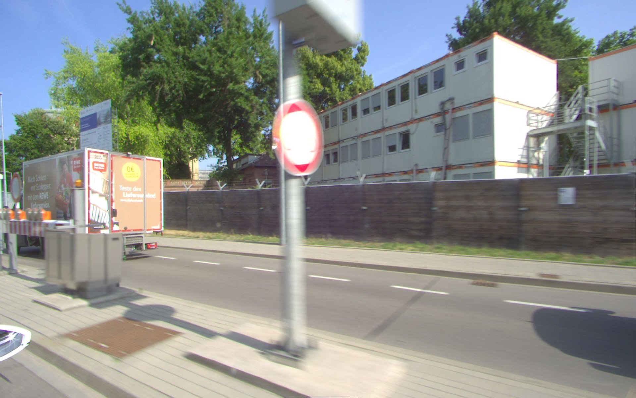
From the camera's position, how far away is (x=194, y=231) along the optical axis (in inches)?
663

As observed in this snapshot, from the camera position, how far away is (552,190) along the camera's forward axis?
29.3 feet

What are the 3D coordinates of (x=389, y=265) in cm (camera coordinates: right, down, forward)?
(177, 144, 808)

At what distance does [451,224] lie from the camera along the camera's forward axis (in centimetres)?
1030

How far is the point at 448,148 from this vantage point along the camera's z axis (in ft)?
55.7

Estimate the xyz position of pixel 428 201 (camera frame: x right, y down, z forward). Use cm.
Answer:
(362, -12, 1067)

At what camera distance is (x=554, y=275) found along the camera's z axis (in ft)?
21.9

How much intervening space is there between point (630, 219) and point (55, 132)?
243ft

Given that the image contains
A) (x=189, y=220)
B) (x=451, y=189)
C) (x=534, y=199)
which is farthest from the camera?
(x=189, y=220)

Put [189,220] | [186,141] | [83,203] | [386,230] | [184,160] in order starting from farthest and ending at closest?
[186,141] > [184,160] > [189,220] > [386,230] > [83,203]

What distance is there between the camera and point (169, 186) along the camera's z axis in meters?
10.2

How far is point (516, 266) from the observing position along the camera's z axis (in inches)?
296

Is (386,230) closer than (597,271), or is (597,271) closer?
(597,271)

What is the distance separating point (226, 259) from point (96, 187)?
3.85 metres

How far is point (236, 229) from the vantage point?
15.4 m

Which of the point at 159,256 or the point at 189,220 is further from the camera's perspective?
the point at 189,220

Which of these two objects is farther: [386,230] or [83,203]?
[386,230]

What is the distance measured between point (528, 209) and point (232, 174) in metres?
20.1

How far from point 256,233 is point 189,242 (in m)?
2.86

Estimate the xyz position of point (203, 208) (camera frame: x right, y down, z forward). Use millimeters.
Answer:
(-5844, 181, 16522)

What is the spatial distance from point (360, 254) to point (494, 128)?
9.89 meters

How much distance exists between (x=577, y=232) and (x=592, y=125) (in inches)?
359

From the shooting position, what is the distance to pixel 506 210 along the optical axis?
953 cm
